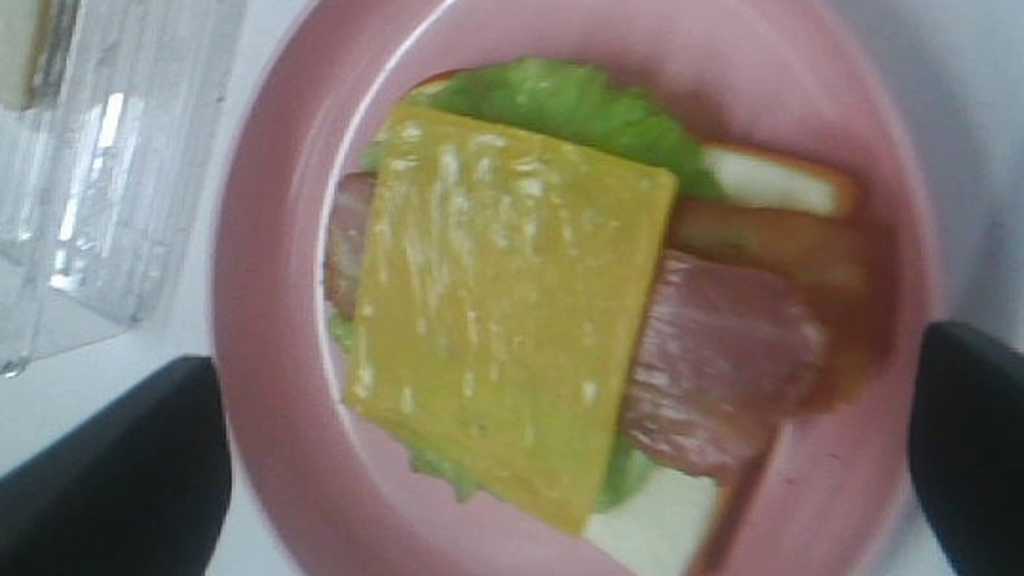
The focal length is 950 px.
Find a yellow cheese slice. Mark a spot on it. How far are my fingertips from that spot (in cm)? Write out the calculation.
Where the fingertips would meet: pixel (552, 405), depth ~ 12.0 cm
Yellow cheese slice: pixel (515, 238), depth ~ 23.6 cm
Forward = object depth - fingertip depth = 23.6 - 12.0 = 11.6 cm
Right of the fingertips ~ -0.9 cm
Down from the fingertips ~ -1.1 cm
Straight-line distance = sqrt(forward**2 + right**2 + down**2) = sqrt(11.6**2 + (-0.9)**2 + (-1.1)**2) = 11.7 cm
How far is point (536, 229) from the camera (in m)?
0.234
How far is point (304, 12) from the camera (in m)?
0.275
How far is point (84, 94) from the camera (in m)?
0.366
